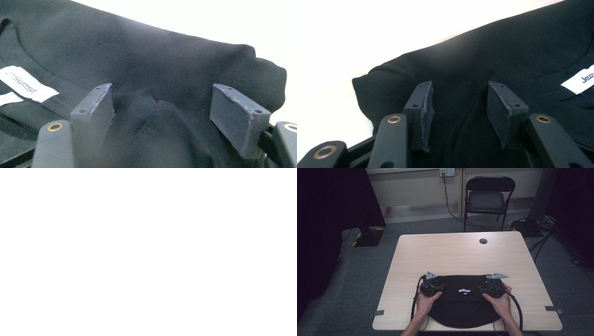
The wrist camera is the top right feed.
From this vantage point, how far off is the label at (581, 79)? (Unit: centimeters) A rough figure will do. Answer in JSON. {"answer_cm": 15}
How far off is the surface at (450, 127) from whoever took this picture? (Unit: centimeters) A rough figure will do. Answer in JSON. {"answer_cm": 10}
Guess how far the surface at (458, 9) is from the lens. (Unit: centimeters) A rough figure will do. Answer in JSON. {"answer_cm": 19}
